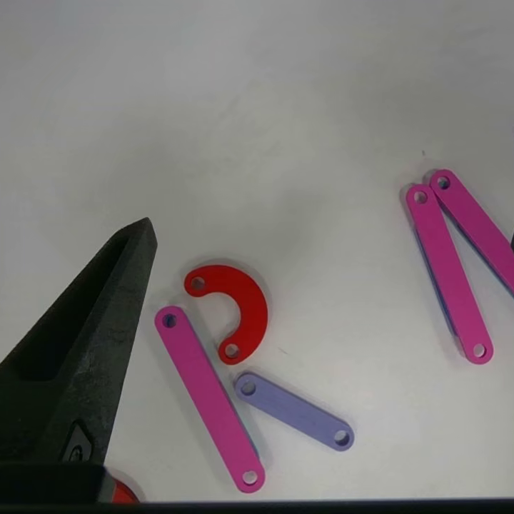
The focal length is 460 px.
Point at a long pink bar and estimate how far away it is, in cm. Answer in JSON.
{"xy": [460, 305], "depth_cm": 31.4}
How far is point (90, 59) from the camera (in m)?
0.322
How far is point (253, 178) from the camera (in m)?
0.322
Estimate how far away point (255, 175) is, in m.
0.322
